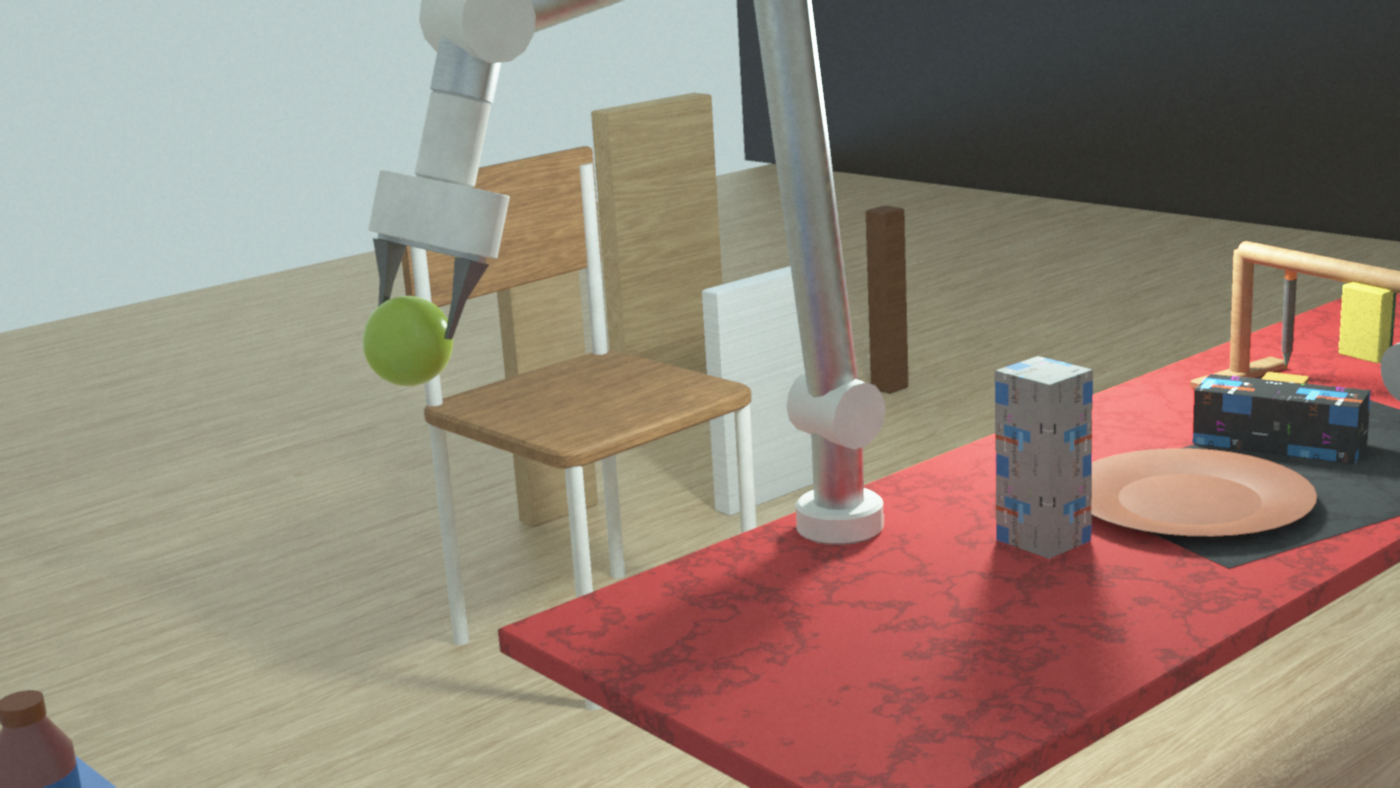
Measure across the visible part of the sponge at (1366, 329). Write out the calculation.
Actual size ≈ 9.2 cm
Endpoints: (1364, 359), (1370, 286)
Apparent size = sqrt((1370 - 1364)^2 + (359 - 286)^2) = 73 px
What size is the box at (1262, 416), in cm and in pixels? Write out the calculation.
Actual size ≈ 20.1 cm
Endpoints: (1193, 409), (1368, 427)
Apparent size = sqrt((1368 - 1193)^2 + (427 - 409)^2) = 176 px
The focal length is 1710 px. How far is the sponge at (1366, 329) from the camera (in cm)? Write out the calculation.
Depth = focal length * actual size / apparent size = 1710 * 9.2 / 73 = 215.5 cm
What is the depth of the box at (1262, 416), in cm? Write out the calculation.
Depth = focal length * actual size / apparent size = 1710 * 20.1 / 176 = 195.3 cm
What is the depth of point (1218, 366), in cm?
240.1
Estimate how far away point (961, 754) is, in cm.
143.8
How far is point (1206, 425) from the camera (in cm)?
209.4
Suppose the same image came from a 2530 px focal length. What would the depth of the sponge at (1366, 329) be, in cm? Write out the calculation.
Depth = focal length * actual size / apparent size = 2530 * 9.2 / 73 = 318.8 cm
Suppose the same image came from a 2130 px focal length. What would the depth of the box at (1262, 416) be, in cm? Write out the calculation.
Depth = focal length * actual size / apparent size = 2130 * 20.1 / 176 = 243.3 cm
